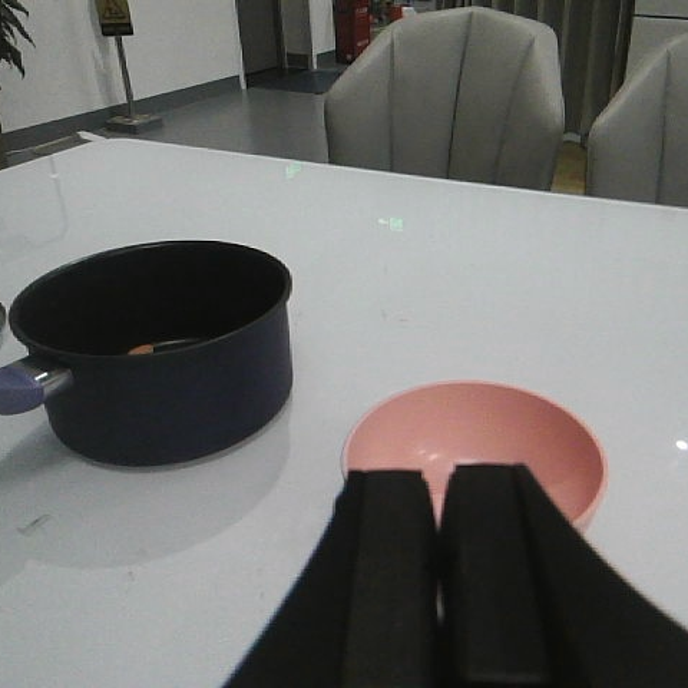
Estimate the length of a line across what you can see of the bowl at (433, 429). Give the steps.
True span ≈ 13.2 cm
Opposite edges: (347, 439), (605, 462)
Span in the image = √((605 - 347)² + (462 - 439)²) = 259 px
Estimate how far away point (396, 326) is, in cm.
59.9
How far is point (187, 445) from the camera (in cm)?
43.3
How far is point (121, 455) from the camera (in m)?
0.43
